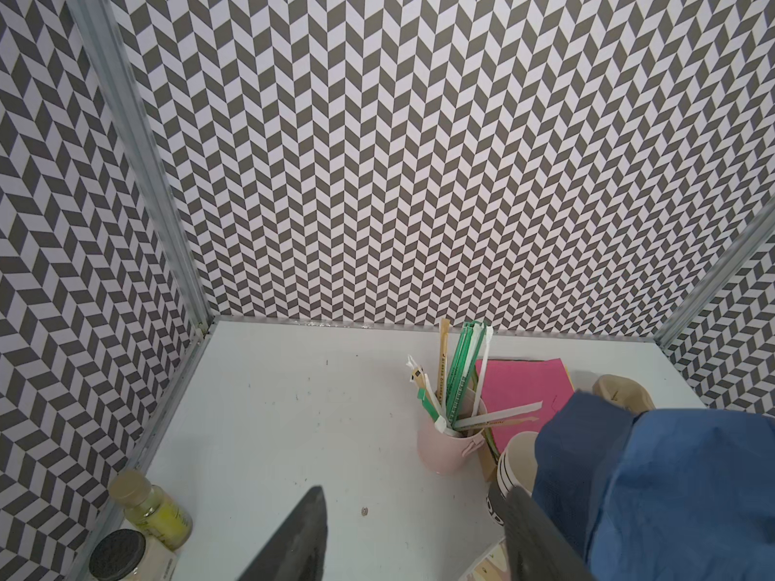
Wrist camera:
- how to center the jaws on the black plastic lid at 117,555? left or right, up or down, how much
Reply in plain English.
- Depth aside, aligning with the black plastic lid at 117,555 needs a move of 290 millimeters to the left and 269 millimeters down.
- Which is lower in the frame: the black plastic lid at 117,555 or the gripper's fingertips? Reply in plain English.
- In the frame, the black plastic lid at 117,555 appears lower than the gripper's fingertips.
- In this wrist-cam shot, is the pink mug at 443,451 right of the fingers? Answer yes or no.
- yes
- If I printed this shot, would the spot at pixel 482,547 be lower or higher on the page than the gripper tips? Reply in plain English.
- The spot at pixel 482,547 is lower in the shot.
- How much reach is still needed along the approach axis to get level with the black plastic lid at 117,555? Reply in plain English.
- For the fingertips to be even with the black plastic lid at 117,555, the arm must advance 130 millimeters.
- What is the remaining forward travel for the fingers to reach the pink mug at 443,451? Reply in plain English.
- In the gripper's forward direction, the gap from the tips to the pink mug at 443,451 measures 292 millimeters.
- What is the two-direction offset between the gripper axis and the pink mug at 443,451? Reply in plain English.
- To line the gripper up with the pink mug at 443,451 in its own frame, it should move 66 millimeters to the right and 313 millimeters down.
